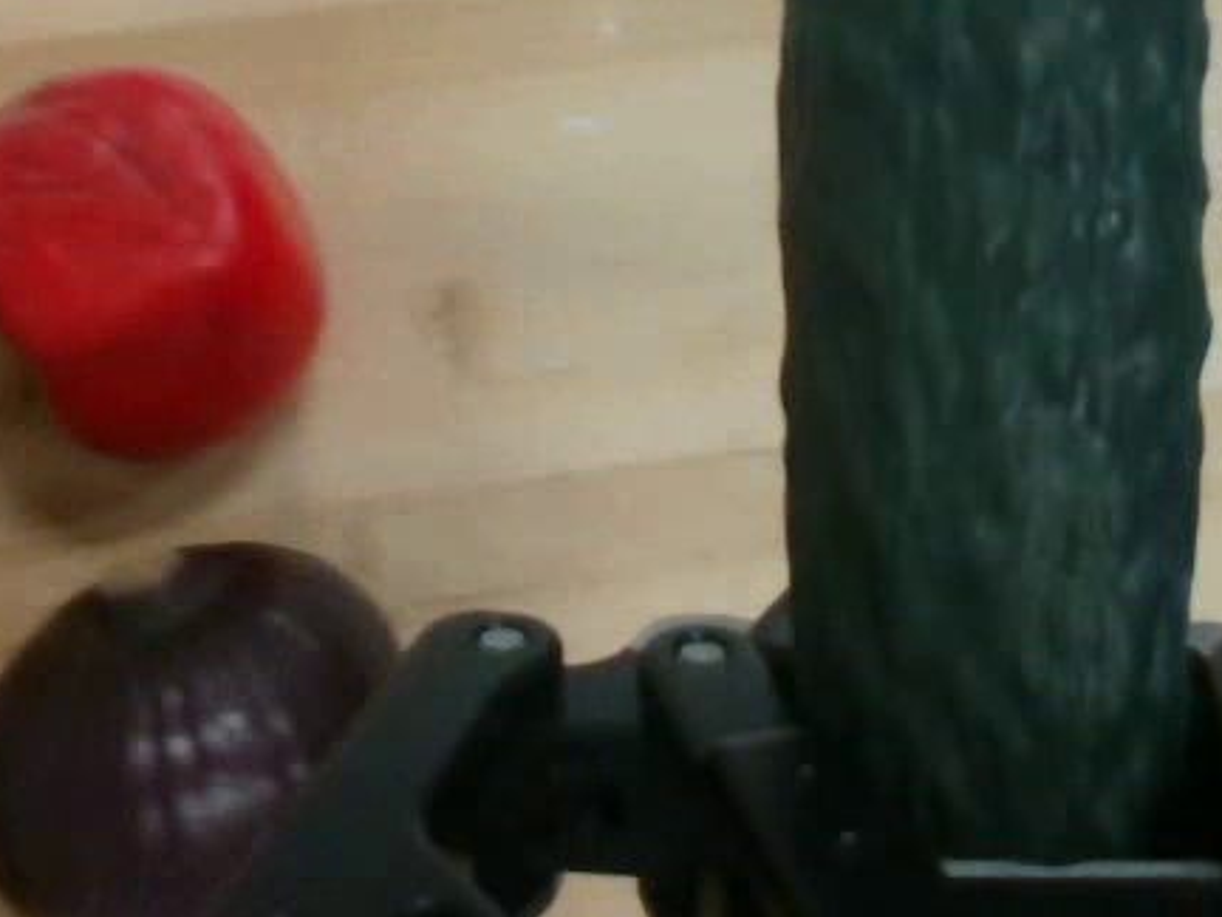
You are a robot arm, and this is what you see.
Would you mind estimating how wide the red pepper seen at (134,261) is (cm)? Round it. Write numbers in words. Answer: six centimetres
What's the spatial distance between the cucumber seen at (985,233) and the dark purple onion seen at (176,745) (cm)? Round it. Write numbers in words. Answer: twenty-two centimetres
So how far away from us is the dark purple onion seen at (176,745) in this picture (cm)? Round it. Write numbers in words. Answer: thirty centimetres
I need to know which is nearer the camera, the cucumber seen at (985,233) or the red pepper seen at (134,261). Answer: the cucumber
